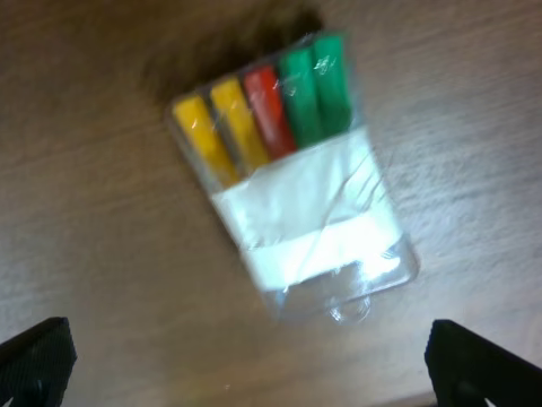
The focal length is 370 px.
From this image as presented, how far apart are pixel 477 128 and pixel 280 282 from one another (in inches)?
4.37

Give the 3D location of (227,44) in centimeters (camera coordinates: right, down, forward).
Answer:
(-1.7, -6.1, 14.0)

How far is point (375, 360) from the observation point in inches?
8.98

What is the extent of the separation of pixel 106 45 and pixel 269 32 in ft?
0.205

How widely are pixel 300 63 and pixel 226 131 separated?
0.036 metres

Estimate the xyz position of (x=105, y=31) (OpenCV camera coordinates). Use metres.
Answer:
(-0.062, -0.065, 0.133)

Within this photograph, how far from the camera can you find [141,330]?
0.197m

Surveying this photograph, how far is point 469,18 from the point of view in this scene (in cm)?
14.8

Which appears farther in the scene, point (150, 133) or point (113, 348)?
point (113, 348)

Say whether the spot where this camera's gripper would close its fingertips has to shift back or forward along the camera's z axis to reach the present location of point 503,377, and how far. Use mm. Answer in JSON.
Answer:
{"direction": "back", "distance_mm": 24}

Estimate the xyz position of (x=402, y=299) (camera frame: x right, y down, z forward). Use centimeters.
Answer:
(7.3, 5.3, 20.8)

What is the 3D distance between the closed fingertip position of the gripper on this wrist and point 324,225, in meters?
0.060

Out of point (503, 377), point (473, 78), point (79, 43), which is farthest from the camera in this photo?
point (473, 78)

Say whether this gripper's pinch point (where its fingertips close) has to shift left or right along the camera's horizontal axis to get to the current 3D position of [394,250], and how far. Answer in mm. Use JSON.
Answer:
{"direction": "right", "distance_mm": 57}

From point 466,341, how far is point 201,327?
0.489ft

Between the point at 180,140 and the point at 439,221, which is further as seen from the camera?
the point at 439,221

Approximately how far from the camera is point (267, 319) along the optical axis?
0.204 m

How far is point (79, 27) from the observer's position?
13.1 centimetres

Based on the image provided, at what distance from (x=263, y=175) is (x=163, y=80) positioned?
56 mm

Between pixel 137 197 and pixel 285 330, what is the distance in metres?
0.112

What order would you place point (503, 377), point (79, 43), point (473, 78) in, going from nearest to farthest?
point (503, 377)
point (79, 43)
point (473, 78)

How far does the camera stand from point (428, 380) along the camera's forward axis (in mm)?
242

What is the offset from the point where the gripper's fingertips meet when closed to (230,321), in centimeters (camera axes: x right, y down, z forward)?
(-1.5, 3.1, 10.7)

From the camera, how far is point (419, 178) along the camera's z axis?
0.578 ft

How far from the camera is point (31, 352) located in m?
0.074

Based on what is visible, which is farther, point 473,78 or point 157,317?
point 157,317

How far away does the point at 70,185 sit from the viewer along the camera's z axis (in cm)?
15.7
